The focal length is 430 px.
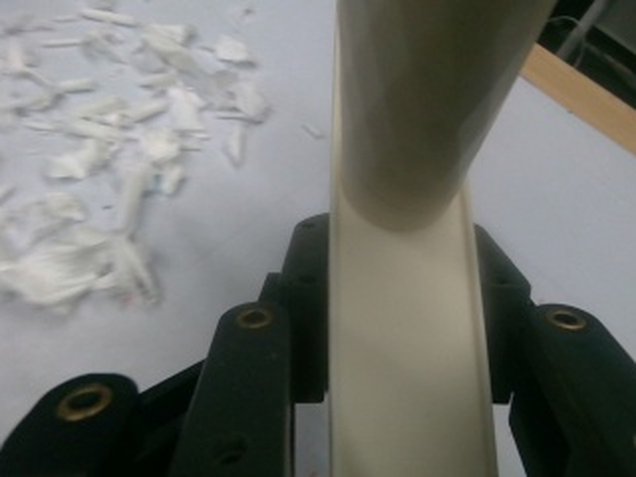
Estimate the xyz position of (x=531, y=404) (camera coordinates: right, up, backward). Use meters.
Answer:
(0.034, -0.027, -0.066)

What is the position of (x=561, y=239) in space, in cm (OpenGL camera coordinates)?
(14.4, -0.1, -24.5)

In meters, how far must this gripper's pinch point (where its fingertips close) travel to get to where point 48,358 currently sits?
0.139

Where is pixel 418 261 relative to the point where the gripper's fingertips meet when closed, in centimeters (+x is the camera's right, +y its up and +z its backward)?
(0.2, 0.2, 2.9)

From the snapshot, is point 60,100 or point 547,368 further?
point 60,100

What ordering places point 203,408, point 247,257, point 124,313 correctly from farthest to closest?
point 247,257, point 124,313, point 203,408

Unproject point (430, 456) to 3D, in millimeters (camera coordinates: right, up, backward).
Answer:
(18, -34, -66)

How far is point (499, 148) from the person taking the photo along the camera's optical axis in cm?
27.7

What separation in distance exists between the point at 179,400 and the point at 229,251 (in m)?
0.140

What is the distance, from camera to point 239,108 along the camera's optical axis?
25.6 centimetres

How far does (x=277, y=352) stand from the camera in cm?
6.5

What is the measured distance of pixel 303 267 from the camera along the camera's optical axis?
0.286 feet

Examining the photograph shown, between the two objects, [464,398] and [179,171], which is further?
[179,171]

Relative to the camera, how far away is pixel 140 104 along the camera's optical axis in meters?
0.245

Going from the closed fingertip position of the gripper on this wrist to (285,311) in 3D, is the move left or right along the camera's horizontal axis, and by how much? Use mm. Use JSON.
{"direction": "left", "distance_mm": 23}

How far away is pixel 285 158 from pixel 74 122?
0.108 metres

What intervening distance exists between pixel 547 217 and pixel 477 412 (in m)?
0.220

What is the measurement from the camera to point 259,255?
0.683ft

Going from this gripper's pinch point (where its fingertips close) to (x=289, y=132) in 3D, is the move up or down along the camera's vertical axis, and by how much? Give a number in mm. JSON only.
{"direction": "up", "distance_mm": 68}

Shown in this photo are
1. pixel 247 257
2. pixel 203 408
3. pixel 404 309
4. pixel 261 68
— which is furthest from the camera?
pixel 261 68

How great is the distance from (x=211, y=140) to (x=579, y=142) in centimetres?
25.1

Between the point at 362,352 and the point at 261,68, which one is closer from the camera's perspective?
the point at 362,352

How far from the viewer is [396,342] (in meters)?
0.074

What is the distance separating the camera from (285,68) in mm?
281

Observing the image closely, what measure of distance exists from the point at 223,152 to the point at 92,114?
0.230 ft

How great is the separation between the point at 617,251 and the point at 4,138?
33.7cm

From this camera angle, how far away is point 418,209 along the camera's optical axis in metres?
0.086
